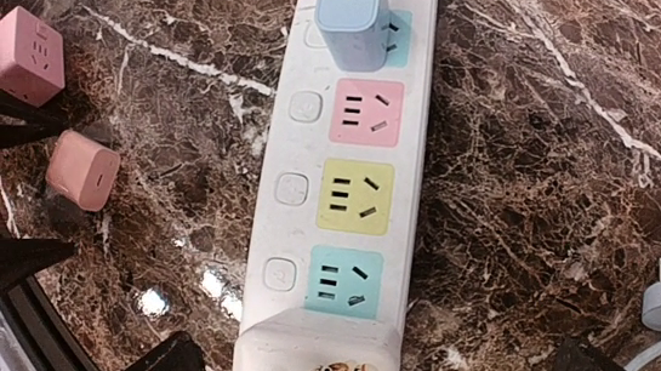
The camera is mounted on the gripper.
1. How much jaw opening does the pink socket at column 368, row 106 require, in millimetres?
33 mm, roughly.
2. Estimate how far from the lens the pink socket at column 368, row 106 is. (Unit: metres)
It's roughly 0.204 m from the lens.
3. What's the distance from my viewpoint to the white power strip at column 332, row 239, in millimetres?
Approximately 190 mm.
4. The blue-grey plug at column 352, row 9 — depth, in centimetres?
About 17.0 cm from the camera.
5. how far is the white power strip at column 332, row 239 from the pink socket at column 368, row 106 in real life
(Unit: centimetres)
~6.7 cm
